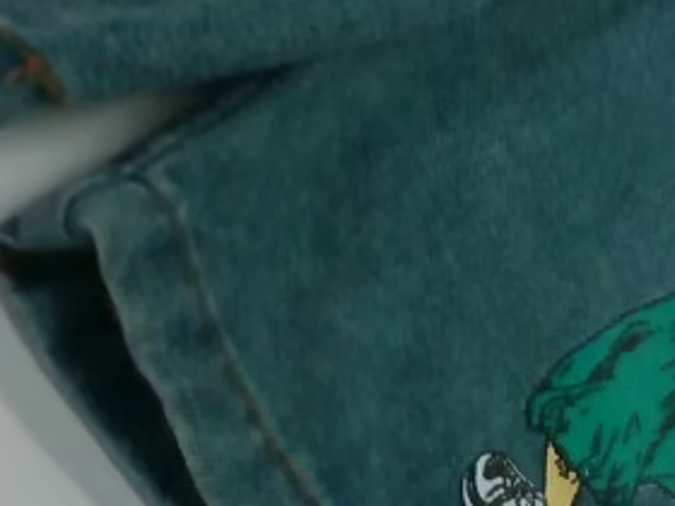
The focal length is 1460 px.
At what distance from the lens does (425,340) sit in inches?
9.81

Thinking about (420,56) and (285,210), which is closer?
(285,210)

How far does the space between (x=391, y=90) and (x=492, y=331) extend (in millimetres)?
48

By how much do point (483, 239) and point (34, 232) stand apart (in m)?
0.085

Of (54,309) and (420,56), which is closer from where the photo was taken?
(54,309)

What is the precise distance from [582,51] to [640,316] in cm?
5.7

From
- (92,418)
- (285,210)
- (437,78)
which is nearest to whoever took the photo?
(92,418)

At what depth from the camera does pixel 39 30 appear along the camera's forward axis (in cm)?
23.1

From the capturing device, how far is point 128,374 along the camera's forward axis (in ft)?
0.728

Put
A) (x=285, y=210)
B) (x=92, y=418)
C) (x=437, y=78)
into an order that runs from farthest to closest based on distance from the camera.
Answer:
(x=437, y=78)
(x=285, y=210)
(x=92, y=418)

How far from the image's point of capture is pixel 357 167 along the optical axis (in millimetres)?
258

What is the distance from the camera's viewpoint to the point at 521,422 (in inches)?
9.85

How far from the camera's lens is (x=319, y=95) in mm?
257

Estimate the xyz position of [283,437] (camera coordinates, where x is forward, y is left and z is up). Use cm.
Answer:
(22.6, 0.8, -2.9)

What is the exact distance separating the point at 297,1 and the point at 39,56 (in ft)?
0.144

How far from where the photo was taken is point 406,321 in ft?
0.818

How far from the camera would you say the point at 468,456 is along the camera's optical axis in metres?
0.242

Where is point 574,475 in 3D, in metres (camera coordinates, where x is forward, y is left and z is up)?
(0.250, -0.041, -0.039)

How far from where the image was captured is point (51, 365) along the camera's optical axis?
21.8 centimetres

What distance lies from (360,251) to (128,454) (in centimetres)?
5.7

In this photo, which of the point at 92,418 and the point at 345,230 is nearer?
the point at 92,418

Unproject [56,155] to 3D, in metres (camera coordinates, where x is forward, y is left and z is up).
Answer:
(0.233, 0.043, 0.015)
